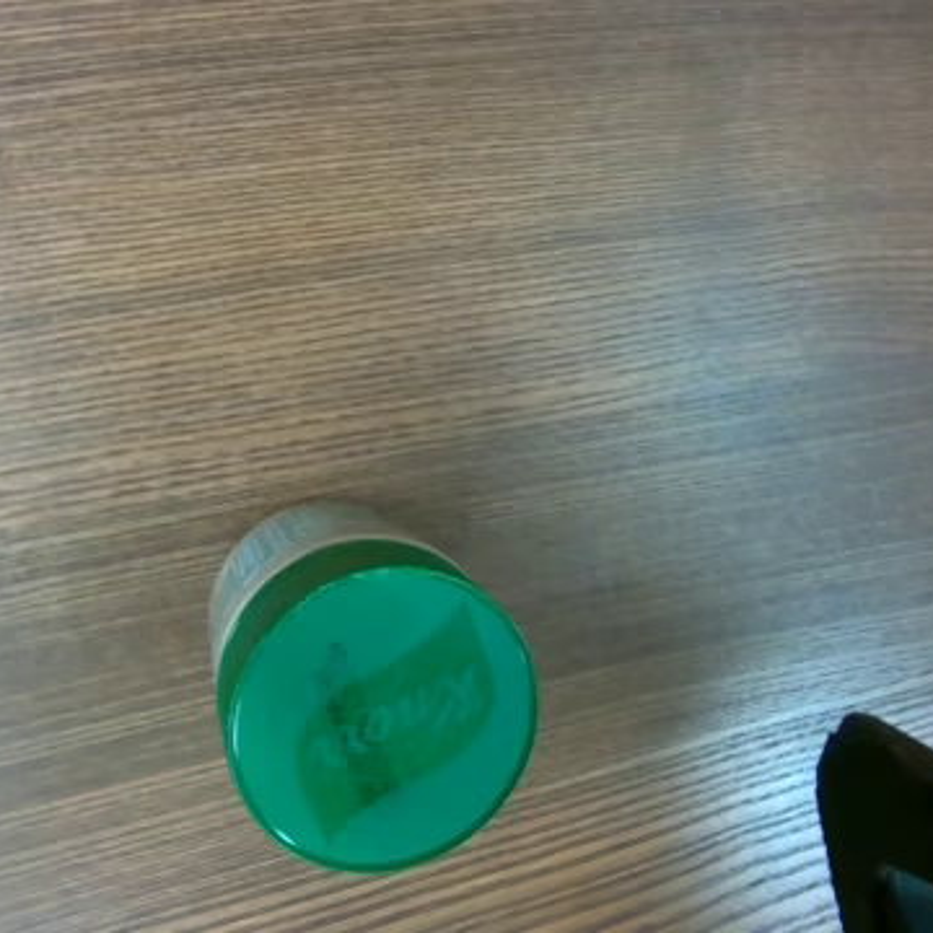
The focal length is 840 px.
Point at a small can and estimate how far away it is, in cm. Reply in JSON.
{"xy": [369, 649], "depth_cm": 17.0}
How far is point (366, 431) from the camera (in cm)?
25.0
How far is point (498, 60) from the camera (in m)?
0.246
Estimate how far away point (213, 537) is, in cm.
24.3
